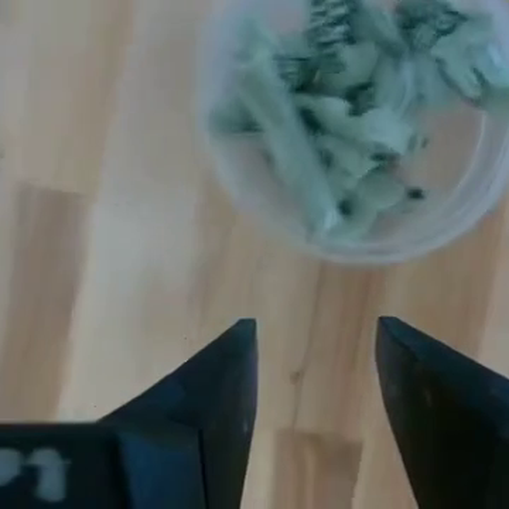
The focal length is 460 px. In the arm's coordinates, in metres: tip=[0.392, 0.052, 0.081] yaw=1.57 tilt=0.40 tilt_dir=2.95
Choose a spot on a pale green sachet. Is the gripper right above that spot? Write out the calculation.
Pale green sachet: pixel (266, 98)
Where the gripper would land: (288, 313)
Offset right in the picture ≈ -0.012 m
Offset up in the picture ≈ 0.067 m
Picture right, in the arm's axes = (cos(yaw), sin(yaw)) = (cos(1.57), sin(1.57)) = (0.001, 1.000)
Picture up, in the arm's axes = (-sin(yaw), cos(yaw)) = (-1.000, 0.001)
Move = offset right × picture right + offset up × picture up = -0.012 × (0.001, 1.000) + 0.067 × (-1.000, 0.001) = (-0.067, -0.012) m
Target = tip + move = (0.392, 0.052) + (-0.067, -0.012) = (0.325, 0.040) m
Length of the move = √((-0.067)² + (-0.012)²) = 0.068 m
Lined up (within 0.02 m)? 0.068 ≥ 0.02, so no
